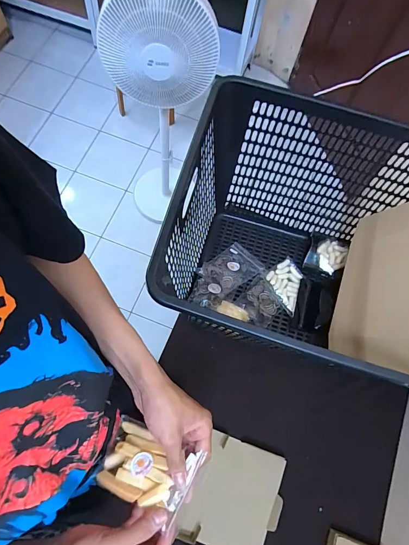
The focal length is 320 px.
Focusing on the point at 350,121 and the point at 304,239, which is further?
the point at 304,239

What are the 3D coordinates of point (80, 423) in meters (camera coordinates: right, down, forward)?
(-0.139, 0.171, 0.333)

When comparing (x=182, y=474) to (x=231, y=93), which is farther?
(x=231, y=93)

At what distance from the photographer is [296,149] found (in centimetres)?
67.0

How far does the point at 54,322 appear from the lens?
0.265 m

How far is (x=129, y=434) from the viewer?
40.9 cm

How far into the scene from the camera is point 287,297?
0.756m

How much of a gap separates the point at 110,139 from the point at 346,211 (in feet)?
5.353

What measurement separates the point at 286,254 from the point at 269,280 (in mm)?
90

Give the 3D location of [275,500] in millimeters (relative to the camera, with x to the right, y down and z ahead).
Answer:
(136, 445, 577)

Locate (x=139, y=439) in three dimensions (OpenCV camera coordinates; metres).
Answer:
(-0.088, 0.226, 0.400)

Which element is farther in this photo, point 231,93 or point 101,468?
point 231,93

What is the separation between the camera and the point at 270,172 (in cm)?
72.7

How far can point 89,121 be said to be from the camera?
1970mm

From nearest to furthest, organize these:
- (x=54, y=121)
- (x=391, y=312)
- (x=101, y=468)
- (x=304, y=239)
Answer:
(x=101, y=468) < (x=391, y=312) < (x=304, y=239) < (x=54, y=121)

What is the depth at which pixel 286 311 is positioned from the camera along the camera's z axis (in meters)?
0.744

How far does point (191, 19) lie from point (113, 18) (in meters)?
0.206

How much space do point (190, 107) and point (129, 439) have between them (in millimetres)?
1888

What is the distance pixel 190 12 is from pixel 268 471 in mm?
1088

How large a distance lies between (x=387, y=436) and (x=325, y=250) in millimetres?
440

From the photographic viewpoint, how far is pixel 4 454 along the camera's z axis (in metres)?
0.266

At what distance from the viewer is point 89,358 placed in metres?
0.317

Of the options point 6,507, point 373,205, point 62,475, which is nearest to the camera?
point 6,507
